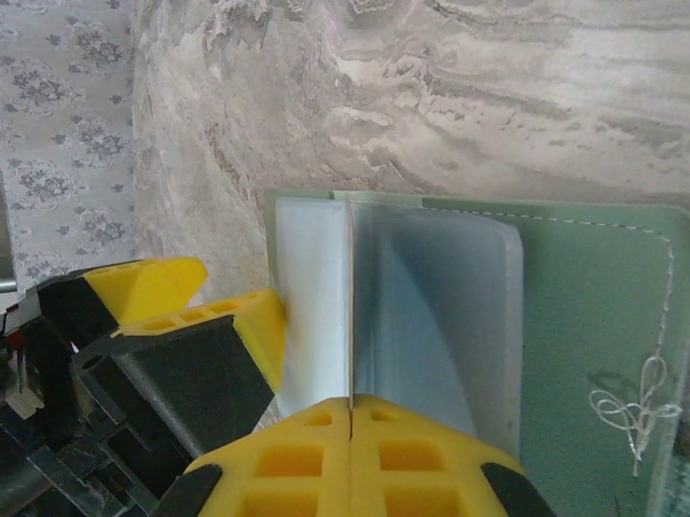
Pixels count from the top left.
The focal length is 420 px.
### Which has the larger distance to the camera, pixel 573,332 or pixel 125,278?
pixel 125,278

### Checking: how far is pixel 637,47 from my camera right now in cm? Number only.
7.3

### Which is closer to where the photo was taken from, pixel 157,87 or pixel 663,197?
pixel 663,197

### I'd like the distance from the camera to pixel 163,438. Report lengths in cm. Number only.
13.7

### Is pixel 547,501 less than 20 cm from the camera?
yes

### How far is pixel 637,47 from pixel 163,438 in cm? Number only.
16.0

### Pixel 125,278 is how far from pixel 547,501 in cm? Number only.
22.2

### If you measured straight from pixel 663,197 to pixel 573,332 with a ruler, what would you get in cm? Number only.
2.8

